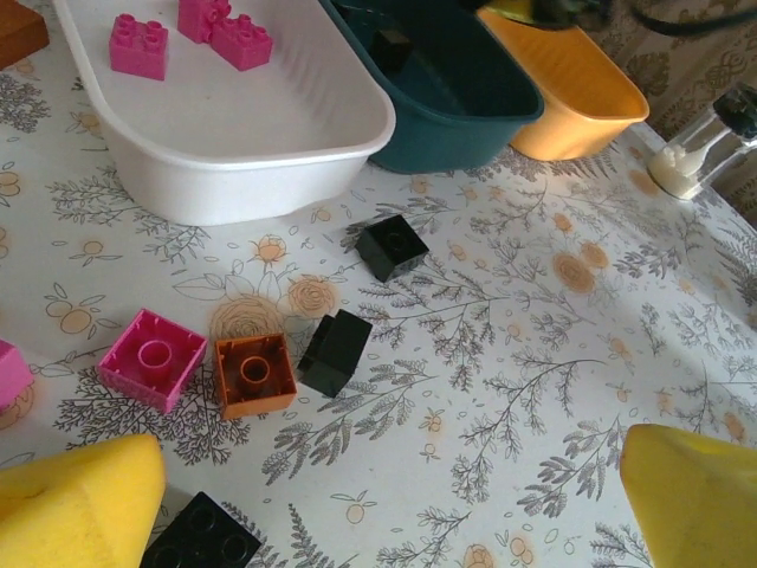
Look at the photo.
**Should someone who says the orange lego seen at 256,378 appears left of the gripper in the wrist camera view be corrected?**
No.

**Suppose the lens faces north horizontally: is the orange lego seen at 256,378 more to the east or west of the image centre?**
West.

